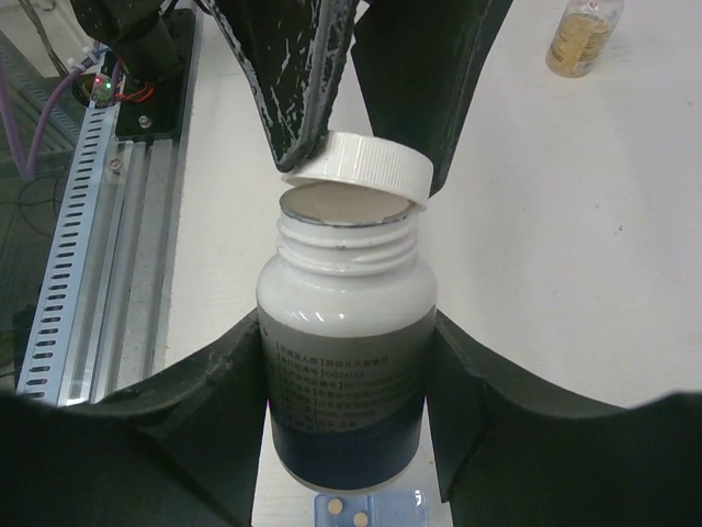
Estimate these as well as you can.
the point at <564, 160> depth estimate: 41.4 centimeters.
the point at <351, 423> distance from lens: 11.2 centimeters.
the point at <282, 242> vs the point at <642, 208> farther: The point at <642, 208>.
